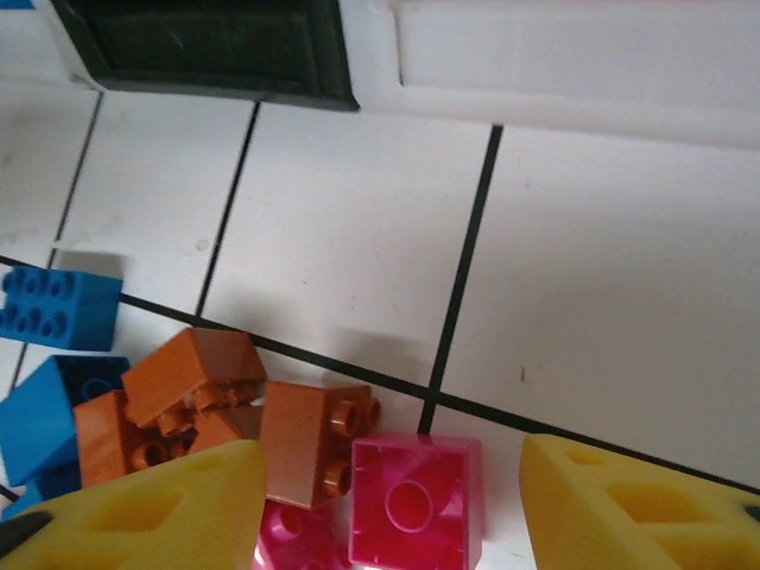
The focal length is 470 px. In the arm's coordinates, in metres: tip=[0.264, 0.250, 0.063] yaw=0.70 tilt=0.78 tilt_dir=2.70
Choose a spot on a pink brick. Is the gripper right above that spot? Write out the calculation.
Pink brick: at (418, 501)
Where the gripper would land: (437, 446)
Error right in the image ≈ -0.006 m
Error up in the image ≈ -0.013 m
Image right, in the arm's axes = (cos(yaw), sin(yaw)) = (cos(0.70), sin(0.70)) = (0.765, 0.644)
Image up, in the arm's axes = (-sin(yaw), cos(yaw)) = (-0.644, 0.765)
Move = error right × image right + error up × image up = -0.006 × (0.765, 0.644) + (-0.013) × (-0.644, 0.765) = (0.004, -0.014) m
Goal = tip + move = (0.264, 0.250) + (0.004, -0.014) = (0.268, 0.236) m
Distance to move = √(0.004² + (-0.014)²) = 0.015 m
Lined up (within 0.02 m)? 0.015 < 0.02, so yes
